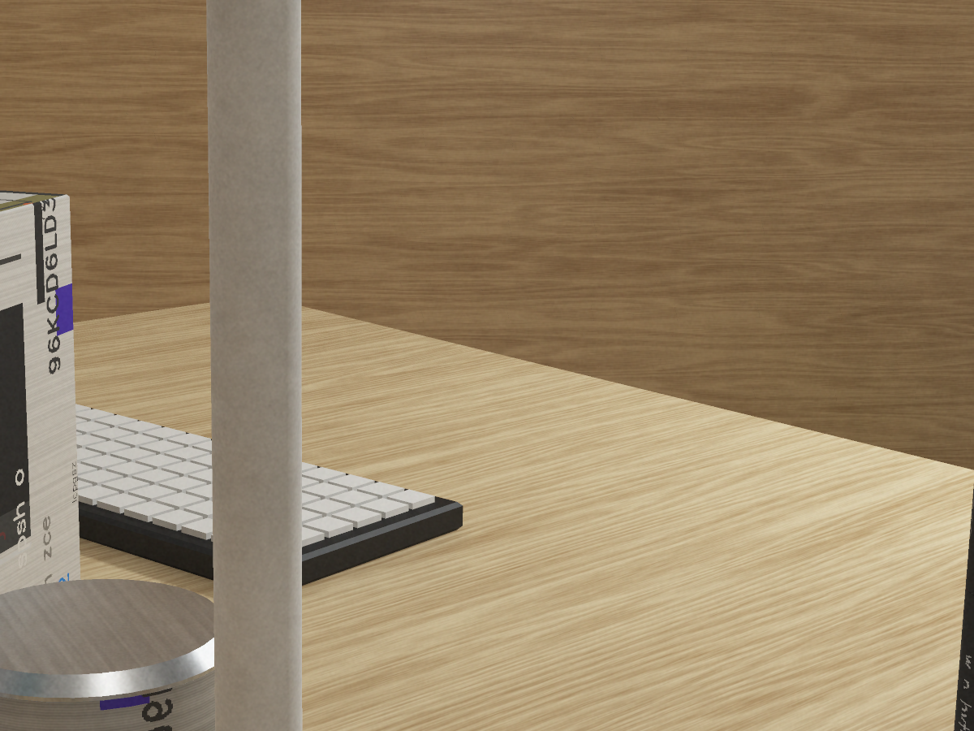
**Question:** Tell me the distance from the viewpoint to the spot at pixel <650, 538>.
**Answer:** 89.9cm

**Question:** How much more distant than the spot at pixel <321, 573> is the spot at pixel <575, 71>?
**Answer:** 249.8cm

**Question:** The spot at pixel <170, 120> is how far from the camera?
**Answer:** 325.9cm

